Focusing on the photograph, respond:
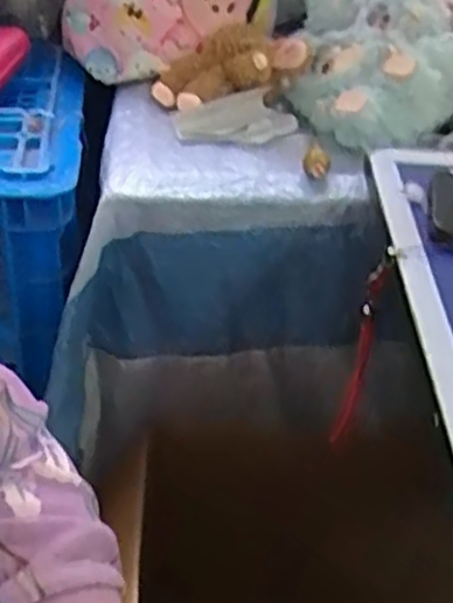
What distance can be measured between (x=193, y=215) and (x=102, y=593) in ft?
1.116

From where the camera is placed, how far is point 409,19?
0.658 m

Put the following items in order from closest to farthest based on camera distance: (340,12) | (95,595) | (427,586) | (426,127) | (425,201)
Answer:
(95,595), (425,201), (426,127), (340,12), (427,586)

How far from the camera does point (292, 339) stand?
0.689 meters

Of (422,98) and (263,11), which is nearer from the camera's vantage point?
(422,98)

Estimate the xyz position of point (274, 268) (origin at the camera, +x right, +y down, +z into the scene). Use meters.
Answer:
(0.038, -0.026, 0.648)

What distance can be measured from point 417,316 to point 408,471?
14.07 inches

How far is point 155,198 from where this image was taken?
1.961 ft

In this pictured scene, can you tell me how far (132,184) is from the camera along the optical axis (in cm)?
61.0

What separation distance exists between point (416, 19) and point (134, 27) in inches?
9.15

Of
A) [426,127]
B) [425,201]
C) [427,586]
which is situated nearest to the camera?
[425,201]

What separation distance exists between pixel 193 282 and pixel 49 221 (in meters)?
0.123

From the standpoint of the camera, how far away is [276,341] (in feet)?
2.260

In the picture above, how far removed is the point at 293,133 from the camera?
2.221 feet

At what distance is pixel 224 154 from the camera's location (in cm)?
64.0

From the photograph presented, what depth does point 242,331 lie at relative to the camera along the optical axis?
2.238ft

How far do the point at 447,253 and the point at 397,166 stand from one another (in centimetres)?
9.6

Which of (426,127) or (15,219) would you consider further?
(426,127)

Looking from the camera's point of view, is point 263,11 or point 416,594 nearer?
point 263,11

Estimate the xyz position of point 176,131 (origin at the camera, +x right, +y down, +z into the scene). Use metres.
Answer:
(-0.041, -0.138, 0.660)

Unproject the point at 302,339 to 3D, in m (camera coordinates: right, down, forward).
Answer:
(0.065, 0.033, 0.688)

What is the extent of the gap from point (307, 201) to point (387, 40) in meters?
0.165

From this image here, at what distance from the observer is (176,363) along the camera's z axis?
0.698 meters
